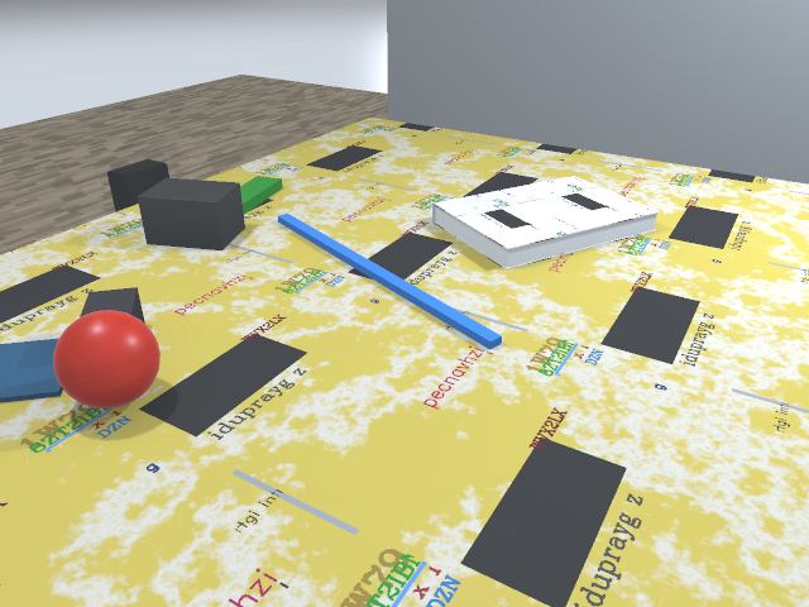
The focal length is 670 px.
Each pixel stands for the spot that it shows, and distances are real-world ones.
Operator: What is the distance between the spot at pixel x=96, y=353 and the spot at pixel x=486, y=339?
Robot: 23.8 centimetres
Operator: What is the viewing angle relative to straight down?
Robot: 61 degrees
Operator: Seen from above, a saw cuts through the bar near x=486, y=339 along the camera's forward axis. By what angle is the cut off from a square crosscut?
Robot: 51 degrees
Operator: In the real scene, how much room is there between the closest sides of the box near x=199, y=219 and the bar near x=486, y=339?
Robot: 3.3 centimetres
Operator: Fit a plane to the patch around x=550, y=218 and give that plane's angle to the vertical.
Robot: 90 degrees
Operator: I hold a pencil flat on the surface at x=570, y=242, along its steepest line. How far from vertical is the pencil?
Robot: 1 degree
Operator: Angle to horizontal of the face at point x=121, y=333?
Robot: 37 degrees
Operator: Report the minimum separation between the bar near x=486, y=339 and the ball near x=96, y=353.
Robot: 18.6 centimetres
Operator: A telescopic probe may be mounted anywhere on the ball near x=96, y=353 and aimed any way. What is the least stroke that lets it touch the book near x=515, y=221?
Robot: 28.3 centimetres
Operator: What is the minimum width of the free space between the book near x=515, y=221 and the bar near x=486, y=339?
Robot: 8.6 centimetres
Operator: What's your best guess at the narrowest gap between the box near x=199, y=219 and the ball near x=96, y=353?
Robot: 18.4 centimetres
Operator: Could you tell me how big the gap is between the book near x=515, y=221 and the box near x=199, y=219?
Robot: 17.9 centimetres
